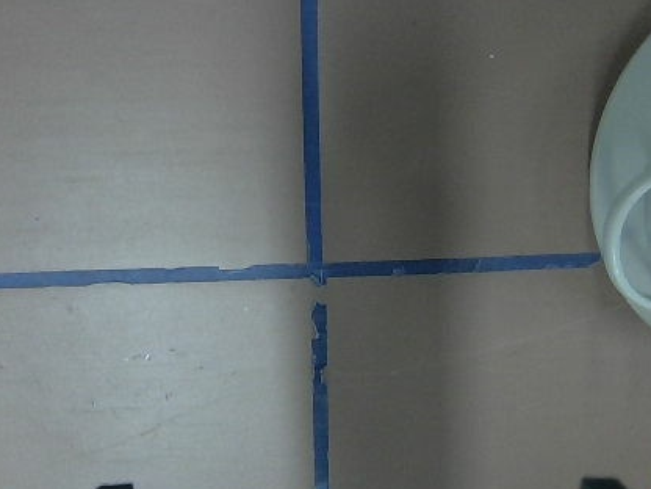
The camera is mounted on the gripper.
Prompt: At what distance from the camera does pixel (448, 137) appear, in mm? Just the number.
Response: 454

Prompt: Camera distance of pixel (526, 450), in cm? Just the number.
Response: 50.8

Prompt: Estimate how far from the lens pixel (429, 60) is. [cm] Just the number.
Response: 44.3

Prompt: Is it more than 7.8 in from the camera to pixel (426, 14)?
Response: Yes.

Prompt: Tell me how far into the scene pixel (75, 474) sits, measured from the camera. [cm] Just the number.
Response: 49.0

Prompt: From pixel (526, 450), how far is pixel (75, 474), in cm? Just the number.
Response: 31.0

